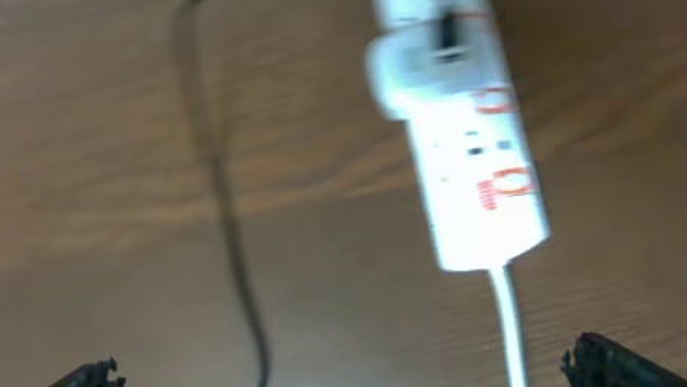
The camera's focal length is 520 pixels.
From the lens, the spot at pixel [150, 195] is about 38.9 centimetres away.
The distance between the lens and the spot at pixel [186, 193] is 38.4 centimetres.
Relative to the camera, the spot at pixel [272, 199] sits at a depth of 37.2 centimetres.
The direct distance between the spot at pixel [616, 128] and the spot at pixel [150, 195] works out to 33.1 centimetres.
